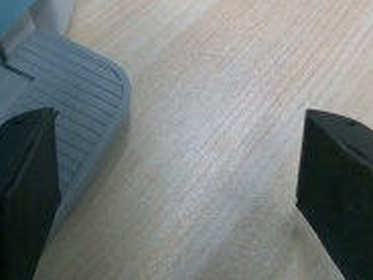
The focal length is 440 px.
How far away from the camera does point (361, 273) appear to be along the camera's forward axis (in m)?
0.08

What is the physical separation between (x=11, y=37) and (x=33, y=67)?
0.01m

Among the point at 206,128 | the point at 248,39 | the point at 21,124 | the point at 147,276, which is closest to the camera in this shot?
the point at 21,124

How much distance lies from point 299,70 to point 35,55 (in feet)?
0.28

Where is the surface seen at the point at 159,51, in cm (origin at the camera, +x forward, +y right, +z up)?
(15.1, -1.0, 3.1)

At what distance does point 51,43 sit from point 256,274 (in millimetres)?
88

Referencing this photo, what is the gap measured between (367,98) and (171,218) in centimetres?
7.4

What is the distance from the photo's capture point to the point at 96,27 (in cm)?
15.6

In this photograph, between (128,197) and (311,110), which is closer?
(311,110)

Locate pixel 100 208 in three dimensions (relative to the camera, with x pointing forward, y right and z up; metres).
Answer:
(0.121, -0.024, -0.019)

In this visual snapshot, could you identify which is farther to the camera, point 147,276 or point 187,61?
point 187,61

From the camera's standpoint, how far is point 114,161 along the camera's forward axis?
12.8 cm

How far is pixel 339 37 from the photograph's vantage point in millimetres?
158

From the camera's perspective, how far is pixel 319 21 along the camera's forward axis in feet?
0.53

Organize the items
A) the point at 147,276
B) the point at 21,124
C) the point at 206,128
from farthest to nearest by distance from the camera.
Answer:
1. the point at 206,128
2. the point at 147,276
3. the point at 21,124

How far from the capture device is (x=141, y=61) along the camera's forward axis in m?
0.15

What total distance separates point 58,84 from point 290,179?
0.07 meters

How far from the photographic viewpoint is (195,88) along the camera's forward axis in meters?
0.14

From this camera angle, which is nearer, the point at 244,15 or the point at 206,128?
the point at 206,128

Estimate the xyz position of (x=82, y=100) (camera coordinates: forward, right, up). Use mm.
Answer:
(126, -31, 12)

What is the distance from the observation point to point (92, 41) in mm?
152

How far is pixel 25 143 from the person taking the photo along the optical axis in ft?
0.26

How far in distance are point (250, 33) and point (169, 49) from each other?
30 mm
